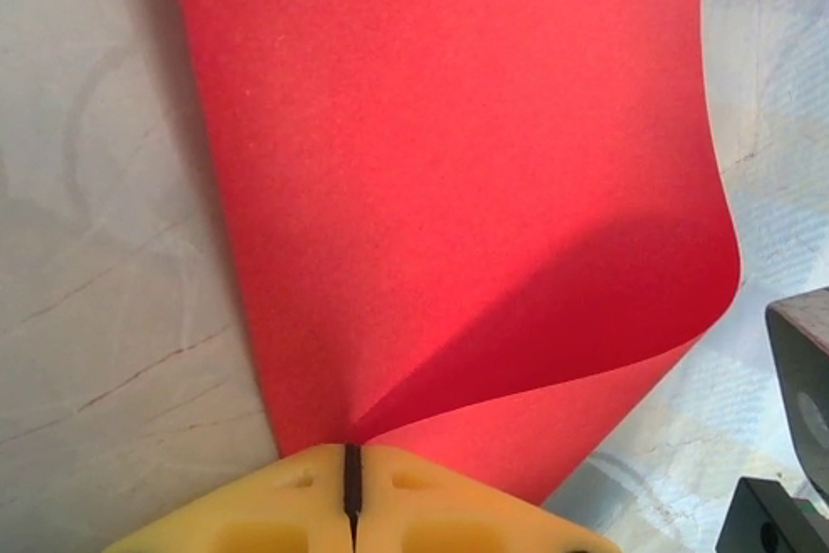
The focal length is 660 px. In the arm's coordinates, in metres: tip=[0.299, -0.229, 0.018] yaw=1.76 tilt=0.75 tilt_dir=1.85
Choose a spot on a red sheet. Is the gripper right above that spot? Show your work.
Red sheet: pixel (446, 20)
Where the gripper would land: (340, 471)
Offset right in the image: about 0.016 m
Offset up in the image: about 0.061 m
Image right, in the arm's axes = (cos(yaw), sin(yaw)) = (cos(1.76), sin(1.76)) = (-0.188, 0.982)
Image up, in the arm's axes = (-sin(yaw), cos(yaw)) = (-0.982, -0.188)
Move = offset right * image right + offset up * image up = 0.016 * (-0.188, 0.982) + 0.061 * (-0.982, -0.188) = (-0.063, 0.004) m
Goal = tip + move = (0.299, -0.229) + (-0.063, 0.004) = (0.236, -0.225) m
Distance to move = sqrt((-0.063)^2 + 0.004^2) = 0.063 m
Lined up (within 0.02 m)? 0.063 >= 0.02, so no
